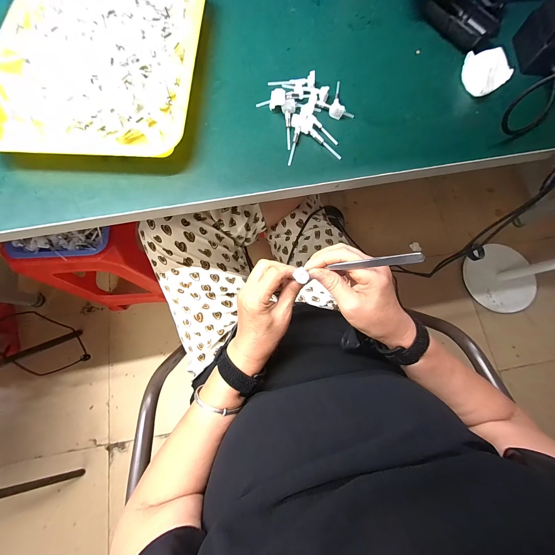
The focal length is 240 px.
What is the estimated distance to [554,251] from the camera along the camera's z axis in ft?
2.833

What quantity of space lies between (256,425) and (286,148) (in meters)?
0.333

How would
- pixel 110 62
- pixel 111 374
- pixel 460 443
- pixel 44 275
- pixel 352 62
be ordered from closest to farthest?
pixel 460 443 < pixel 110 62 < pixel 352 62 < pixel 44 275 < pixel 111 374

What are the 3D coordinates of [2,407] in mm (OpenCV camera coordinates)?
(-1011, 479, 882)

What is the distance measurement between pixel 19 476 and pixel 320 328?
127.4 cm

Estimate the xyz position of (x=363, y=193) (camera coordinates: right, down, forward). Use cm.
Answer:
(36.2, -35.5, 101.4)

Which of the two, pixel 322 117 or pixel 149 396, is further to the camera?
pixel 149 396

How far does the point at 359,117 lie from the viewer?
0.326m

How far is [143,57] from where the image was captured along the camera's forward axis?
0.307 metres

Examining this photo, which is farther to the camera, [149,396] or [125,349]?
[125,349]

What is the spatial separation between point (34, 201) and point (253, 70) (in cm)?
33.7

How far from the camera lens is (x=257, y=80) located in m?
0.341

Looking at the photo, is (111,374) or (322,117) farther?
(111,374)

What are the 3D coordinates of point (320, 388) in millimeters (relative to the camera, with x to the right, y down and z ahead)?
(48, 125, 269)

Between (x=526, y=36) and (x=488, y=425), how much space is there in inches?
20.89

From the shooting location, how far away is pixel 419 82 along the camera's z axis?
1.143 ft

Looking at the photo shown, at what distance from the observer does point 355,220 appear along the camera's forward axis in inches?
41.59

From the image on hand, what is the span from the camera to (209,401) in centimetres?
28.9

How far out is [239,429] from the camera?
0.871 feet

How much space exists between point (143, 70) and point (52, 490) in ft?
4.218

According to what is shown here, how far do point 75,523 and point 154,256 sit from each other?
1061 mm

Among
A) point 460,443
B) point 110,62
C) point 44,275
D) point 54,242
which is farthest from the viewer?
point 44,275

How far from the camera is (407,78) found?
35.1cm
